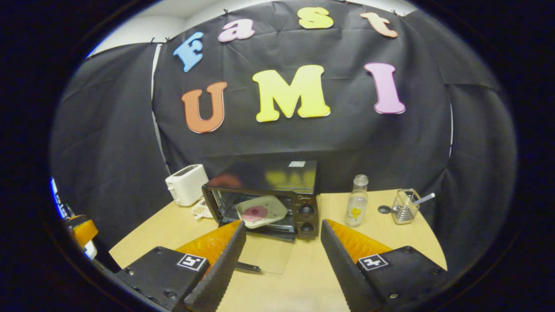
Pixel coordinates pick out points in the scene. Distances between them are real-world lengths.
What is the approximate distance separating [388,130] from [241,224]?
2.473 feet

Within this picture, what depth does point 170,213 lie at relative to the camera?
1.910 ft

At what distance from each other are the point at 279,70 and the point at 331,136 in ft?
1.473

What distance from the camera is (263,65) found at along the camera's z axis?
0.696 metres

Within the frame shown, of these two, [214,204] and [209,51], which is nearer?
[214,204]

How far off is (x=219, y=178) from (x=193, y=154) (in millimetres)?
508

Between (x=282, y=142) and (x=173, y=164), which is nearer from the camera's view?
(x=282, y=142)

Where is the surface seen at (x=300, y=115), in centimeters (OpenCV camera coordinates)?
(10.5, -21.6, 71.1)

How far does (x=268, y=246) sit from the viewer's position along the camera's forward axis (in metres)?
0.386

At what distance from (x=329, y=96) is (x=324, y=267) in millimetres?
733

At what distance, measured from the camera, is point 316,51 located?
0.614 meters

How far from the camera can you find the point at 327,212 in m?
0.511

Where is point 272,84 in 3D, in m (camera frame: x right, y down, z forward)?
(-0.025, -0.401, 0.708)

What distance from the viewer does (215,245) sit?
0.302 ft

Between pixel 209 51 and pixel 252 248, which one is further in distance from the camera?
pixel 209 51

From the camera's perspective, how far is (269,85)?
2.337ft

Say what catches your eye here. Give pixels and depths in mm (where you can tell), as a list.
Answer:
- dark cap [384, 209]: 443 mm
- wire basket [404, 208]
- pale square plate [260, 210]: 504 mm
- clear bottle [356, 208]

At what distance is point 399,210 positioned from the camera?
375mm
